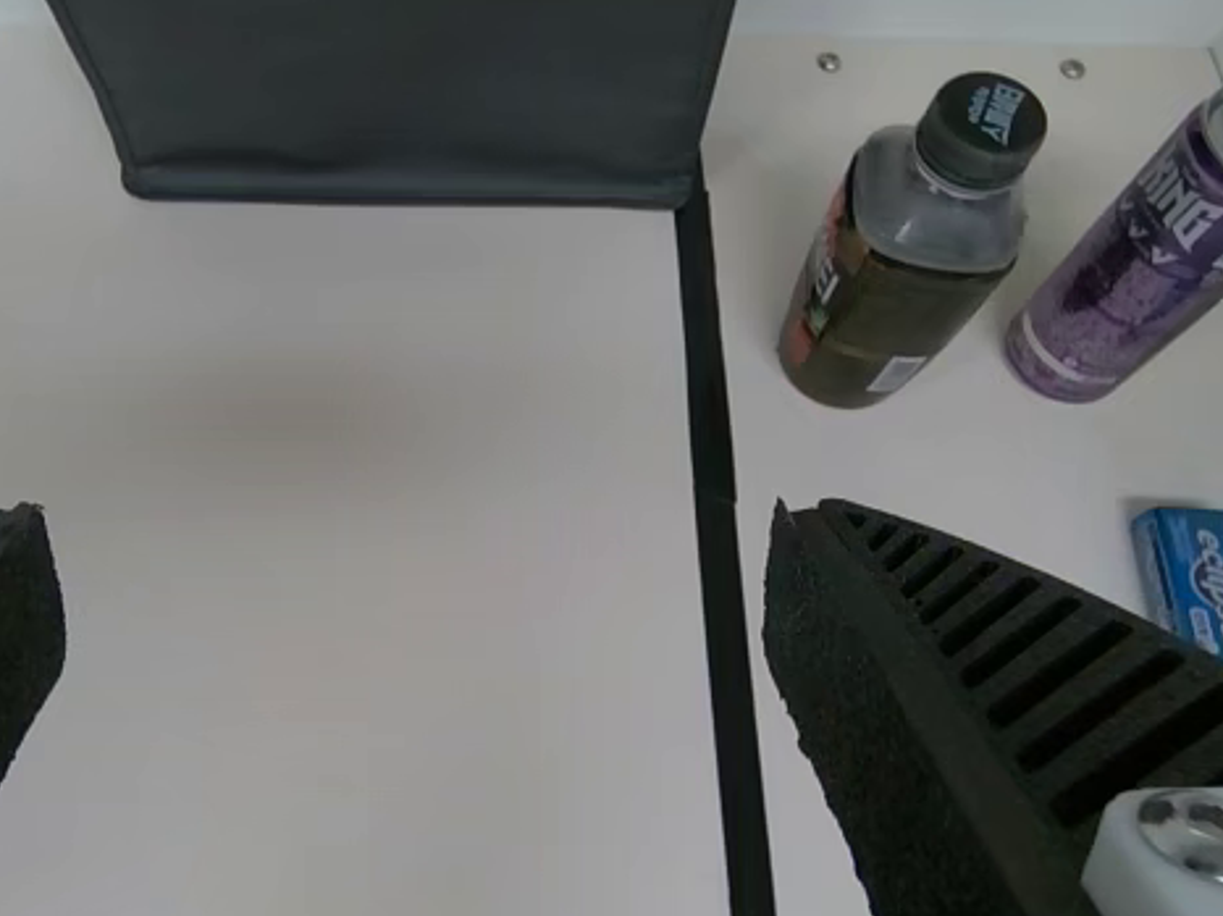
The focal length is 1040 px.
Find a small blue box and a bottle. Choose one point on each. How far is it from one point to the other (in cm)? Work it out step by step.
Small blue box: at (1195, 552), depth ≈ 44.4 cm
Bottle: at (919, 237), depth ≈ 38.4 cm
Difference in the image plane ≈ 19.1 cm
Depth difference = 44.4 - 38.4 = 6.0 cm
Straight-line distance = √(difference in the image plane² + depth difference²) = √(19.1² + 6.0²) = 20.0 cm
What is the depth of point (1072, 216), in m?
0.544
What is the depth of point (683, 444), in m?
0.484
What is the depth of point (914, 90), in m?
0.580
